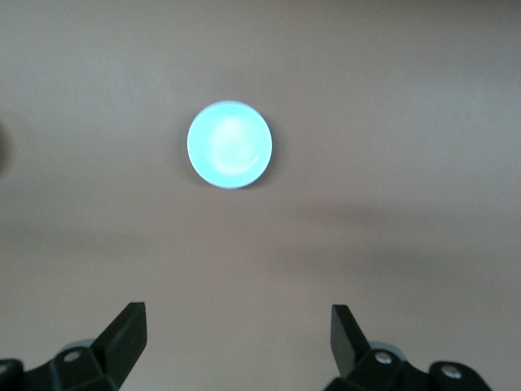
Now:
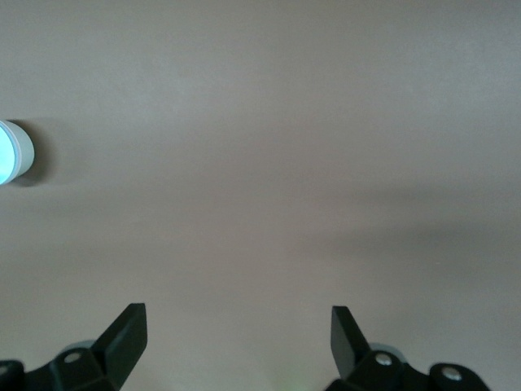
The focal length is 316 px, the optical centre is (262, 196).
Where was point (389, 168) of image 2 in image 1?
[382, 220]
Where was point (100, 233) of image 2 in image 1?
[55, 250]
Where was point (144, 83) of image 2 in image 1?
[131, 91]
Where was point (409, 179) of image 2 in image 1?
[401, 234]
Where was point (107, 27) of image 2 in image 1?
[98, 23]
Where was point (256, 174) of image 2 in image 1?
[241, 208]
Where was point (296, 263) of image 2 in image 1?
[272, 308]
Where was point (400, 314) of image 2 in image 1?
hidden
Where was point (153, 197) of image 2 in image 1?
[123, 217]
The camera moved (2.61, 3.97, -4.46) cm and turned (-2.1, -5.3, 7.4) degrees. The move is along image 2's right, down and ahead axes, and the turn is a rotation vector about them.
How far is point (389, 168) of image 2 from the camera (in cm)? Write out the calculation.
Match in image 1: (382, 220)
Lens distortion: small
With the camera's turn undone = (382, 220) rotated by (2.1, 5.3, -7.4) degrees = (418, 191)
Shift in x = 418 - 389 = 29 px
Pixels from centre = 418 - 262 = 156 px
Depth = (focal length * move right - pixels from centre * move ahead) / shift = (316 * 2.61 - 156 * (-4.46)) / 29 = (824.76 - (-695.76)) / 29 = 1520.52 / 29 = 52.4 cm
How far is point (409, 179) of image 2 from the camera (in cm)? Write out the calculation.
Match in image 1: (401, 234)
Lens distortion: small
With the camera's turn undone = (401, 234) rotated by (2.1, 5.3, -7.4) degrees = (440, 203)
Shift in x = 440 - 409 = 31 px
Pixels from centre = 440 - 262 = 178 px
Depth = (focal length * move right - pixels from centre * move ahead) / shift = (316 * 2.61 - 178 * (-4.46)) / 31 = (824.76 - (-793.88)) / 31 = 1618.64 / 31 = 52.2 cm
